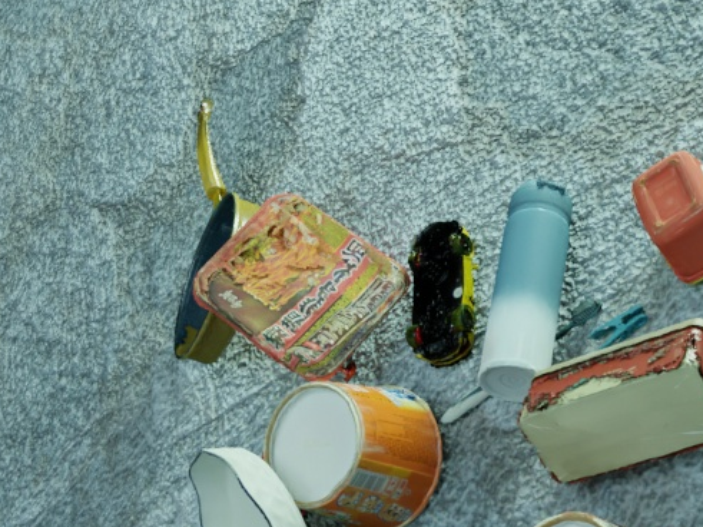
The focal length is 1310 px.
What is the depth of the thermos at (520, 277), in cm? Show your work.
Opposite edges: (547, 182), (509, 402)
True span across the line of sight ≈ 20.5 cm
Apparent span = √((547 - 509)² + (402 - 182)²) = 223 px
Depth = focal length · true span / apparent span = 1310 · 20.5 / 223 = 120.4 cm
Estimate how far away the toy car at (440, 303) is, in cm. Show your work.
Opposite edges: (443, 220), (439, 367)
True span across the line of sight ≈ 14.7 cm
Apparent span = √((443 - 439)² + (367 - 220)²) = 147 px
Depth = focal length · true span / apparent span = 1310 · 14.7 / 147 = 131.0 cm
